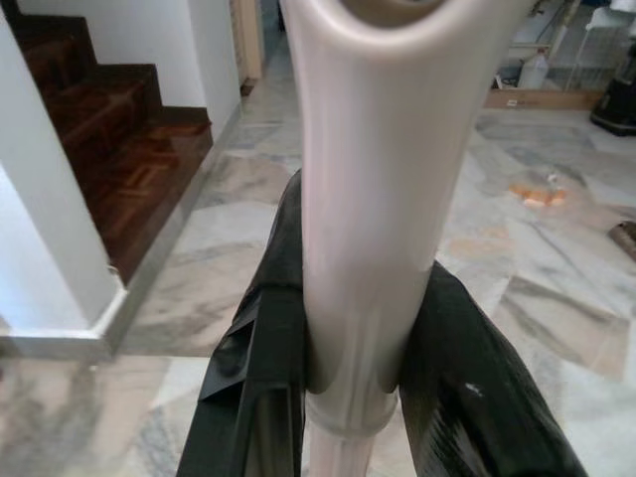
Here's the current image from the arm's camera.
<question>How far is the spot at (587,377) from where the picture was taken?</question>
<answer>Roughly 92.8 centimeters.</answer>
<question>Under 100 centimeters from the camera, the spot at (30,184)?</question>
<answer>yes</answer>
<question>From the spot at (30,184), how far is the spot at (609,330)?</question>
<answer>About 132.9 centimeters apart.</answer>
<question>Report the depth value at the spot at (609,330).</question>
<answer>Close to 103.1 centimeters.</answer>
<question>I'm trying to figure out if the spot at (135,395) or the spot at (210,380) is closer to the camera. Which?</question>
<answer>Closer: the spot at (210,380)</answer>
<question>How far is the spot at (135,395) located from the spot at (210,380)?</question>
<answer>Looks like 96.8 centimeters.</answer>
